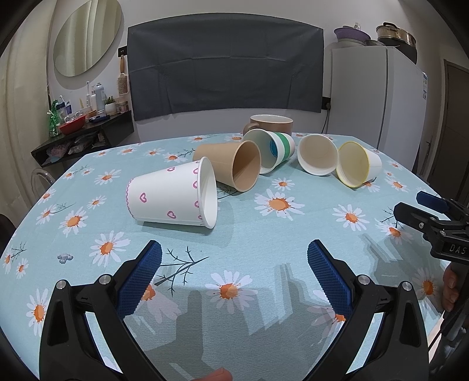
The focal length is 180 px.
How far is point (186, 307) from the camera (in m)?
0.117
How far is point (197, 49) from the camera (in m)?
0.728
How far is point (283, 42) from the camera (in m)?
0.744
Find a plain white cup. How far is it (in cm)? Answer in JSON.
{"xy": [318, 155], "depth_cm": 29.5}
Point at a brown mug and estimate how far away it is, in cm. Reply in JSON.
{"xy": [275, 123], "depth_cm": 34.3}
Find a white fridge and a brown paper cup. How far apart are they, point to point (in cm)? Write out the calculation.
White fridge: pixel (365, 81), depth ≈ 61.8 cm
Brown paper cup: pixel (225, 155), depth ≈ 22.3 cm
Offset in the image plane ≈ 87.1 cm
Depth offset = 61.8 - 22.3 = 39.5 cm
Distance = √(offset in the image plane² + depth offset²) = √(87.1² + 39.5²) = 95.6 cm
